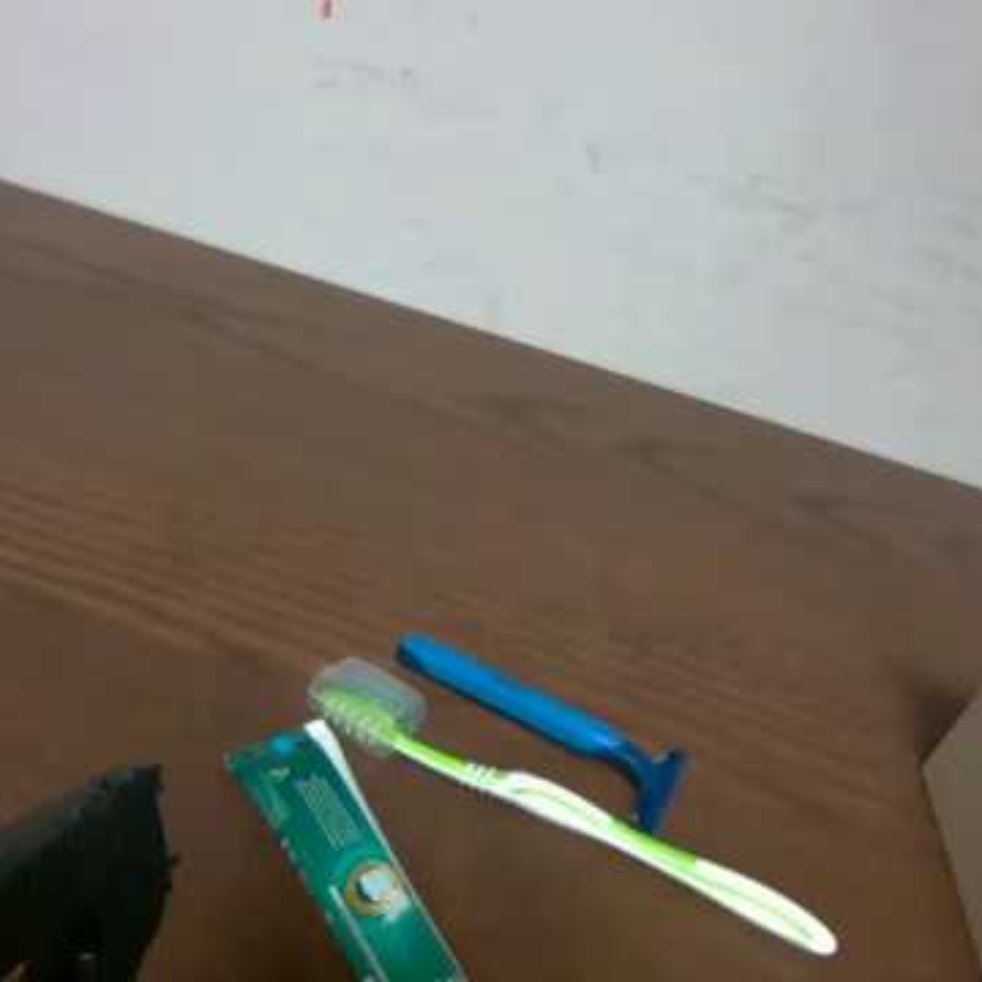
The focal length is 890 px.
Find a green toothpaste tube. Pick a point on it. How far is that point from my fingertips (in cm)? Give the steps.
Where the fingertips would meet: pixel (561, 806), depth: about 9.5 cm
Green toothpaste tube: pixel (295, 776), depth: about 27.0 cm
Forward = object depth - fingertip depth = 27.0 - 9.5 = 17.5 cm
Right of the fingertips: about -8.3 cm
Down from the fingertips: about 5.3 cm
Straight-line distance = sqrt(forward^2 + right^2 + down^2) = sqrt(17.5^2 + (-8.3)^2 + 5.3^2) = 20.1 cm
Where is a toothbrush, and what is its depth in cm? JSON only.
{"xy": [355, 713], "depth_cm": 29.5}
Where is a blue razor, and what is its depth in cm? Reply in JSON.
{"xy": [435, 658], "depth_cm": 32.8}
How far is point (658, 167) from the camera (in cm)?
54.9
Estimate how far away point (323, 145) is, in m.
0.56
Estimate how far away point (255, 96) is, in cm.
54.9
